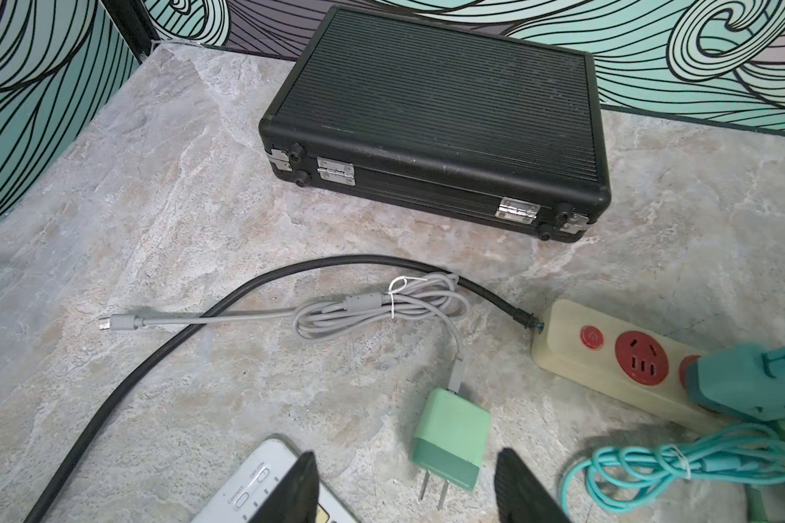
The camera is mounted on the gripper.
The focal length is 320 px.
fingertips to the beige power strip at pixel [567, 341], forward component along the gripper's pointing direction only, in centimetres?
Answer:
12.8 centimetres forward.
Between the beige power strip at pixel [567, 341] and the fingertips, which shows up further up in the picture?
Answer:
In the picture, the beige power strip at pixel [567, 341] appears further up.
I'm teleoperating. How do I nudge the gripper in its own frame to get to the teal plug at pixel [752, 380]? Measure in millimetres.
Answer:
Measured from the fingertips in the gripper frame, the teal plug at pixel [752, 380] lies 195 millimetres to the right, 44 millimetres down and 75 millimetres forward.
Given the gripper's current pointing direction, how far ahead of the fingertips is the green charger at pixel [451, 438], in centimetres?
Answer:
7.5 centimetres forward.
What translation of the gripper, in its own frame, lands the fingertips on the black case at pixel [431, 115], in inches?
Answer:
Measured from the fingertips in the gripper frame, the black case at pixel [431, 115] lies 0.9 inches to the right, 3.0 inches up and 10.1 inches forward.
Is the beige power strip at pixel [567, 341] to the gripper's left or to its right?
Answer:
From what I can see, right.
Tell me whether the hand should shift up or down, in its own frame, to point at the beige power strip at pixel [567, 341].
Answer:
In the gripper frame, pointing straight at the beige power strip at pixel [567, 341] requires the gripper to move down.
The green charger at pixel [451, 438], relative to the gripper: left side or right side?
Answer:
Right.
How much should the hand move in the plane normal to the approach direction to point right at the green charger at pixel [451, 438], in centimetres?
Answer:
To line the gripper up with the green charger at pixel [451, 438] in its own frame, it should move 2.8 centimetres to the right and 8.8 centimetres down.
